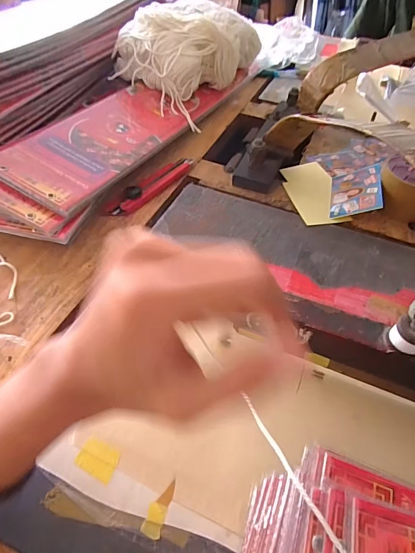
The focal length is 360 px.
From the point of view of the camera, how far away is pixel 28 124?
0.461m

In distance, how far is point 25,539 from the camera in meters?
0.222

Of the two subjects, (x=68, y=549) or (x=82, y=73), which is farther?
(x=82, y=73)

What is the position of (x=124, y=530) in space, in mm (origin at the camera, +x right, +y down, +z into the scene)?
(-53, 162, 224)

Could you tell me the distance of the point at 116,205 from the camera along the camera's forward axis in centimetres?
44.0

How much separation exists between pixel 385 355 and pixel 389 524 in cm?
10.5

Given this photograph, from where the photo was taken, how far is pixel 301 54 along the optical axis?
70.7 cm

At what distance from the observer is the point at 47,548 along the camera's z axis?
8.61 inches

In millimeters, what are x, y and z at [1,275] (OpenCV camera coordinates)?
(-202, 0, 362)

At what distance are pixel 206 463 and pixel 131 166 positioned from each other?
0.334 meters

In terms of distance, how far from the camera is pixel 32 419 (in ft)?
0.568

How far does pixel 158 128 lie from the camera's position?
503 millimetres

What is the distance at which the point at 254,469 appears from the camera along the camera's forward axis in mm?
243

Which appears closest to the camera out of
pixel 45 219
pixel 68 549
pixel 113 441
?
pixel 68 549

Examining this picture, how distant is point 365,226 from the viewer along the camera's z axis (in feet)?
1.426

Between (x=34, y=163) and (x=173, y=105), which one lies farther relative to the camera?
(x=173, y=105)

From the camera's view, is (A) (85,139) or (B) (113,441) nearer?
(B) (113,441)

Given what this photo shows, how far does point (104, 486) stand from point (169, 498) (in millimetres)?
45

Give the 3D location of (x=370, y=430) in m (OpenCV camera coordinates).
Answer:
(0.126, 0.118, 0.269)

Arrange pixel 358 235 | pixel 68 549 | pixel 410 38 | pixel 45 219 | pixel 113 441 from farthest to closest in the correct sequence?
pixel 410 38
pixel 358 235
pixel 45 219
pixel 113 441
pixel 68 549

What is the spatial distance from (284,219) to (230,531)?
1.072 feet

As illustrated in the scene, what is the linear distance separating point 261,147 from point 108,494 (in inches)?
15.90

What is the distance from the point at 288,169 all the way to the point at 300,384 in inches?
12.81
